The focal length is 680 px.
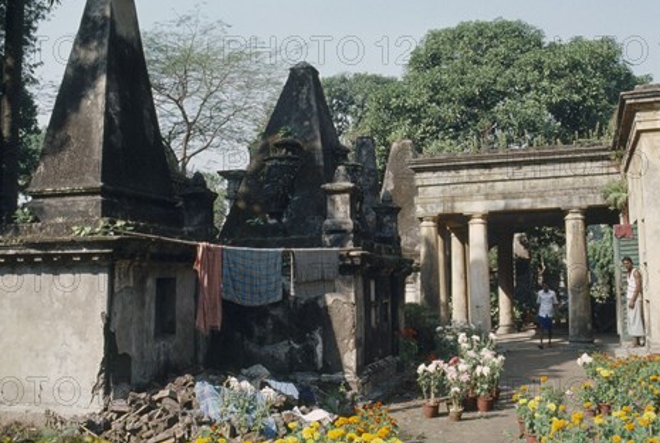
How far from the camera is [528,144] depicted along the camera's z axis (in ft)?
96.7

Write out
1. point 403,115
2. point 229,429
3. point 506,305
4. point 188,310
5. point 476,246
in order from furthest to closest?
point 403,115, point 506,305, point 476,246, point 188,310, point 229,429

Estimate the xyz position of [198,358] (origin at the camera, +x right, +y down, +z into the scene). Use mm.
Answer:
(-2257, 2346, 11847)

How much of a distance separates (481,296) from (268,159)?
1008cm

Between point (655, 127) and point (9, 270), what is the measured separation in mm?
12868

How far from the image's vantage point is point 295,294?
12518 mm

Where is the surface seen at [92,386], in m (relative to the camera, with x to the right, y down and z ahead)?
(-3.23, 2.25, 9.50)

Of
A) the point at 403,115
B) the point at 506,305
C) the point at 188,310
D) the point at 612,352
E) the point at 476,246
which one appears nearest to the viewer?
the point at 188,310

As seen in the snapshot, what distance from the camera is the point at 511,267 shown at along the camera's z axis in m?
28.1

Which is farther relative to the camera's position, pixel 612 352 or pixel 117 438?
pixel 612 352

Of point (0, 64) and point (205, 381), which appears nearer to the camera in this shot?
point (205, 381)

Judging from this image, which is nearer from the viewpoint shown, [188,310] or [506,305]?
[188,310]

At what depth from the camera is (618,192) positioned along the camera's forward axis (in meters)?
19.7

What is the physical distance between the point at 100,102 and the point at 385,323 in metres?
7.93

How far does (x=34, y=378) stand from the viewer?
9.80 metres

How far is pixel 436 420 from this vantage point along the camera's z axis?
11.6m

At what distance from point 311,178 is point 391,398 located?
16.3 ft

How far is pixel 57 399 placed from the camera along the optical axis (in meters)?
9.67

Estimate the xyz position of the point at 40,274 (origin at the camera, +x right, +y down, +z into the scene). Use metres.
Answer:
(-4.14, 0.76, 9.96)

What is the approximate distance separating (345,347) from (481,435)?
342cm

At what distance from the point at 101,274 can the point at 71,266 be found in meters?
0.51

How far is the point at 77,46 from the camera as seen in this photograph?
1130 cm

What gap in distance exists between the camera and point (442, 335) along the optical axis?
17.9 meters
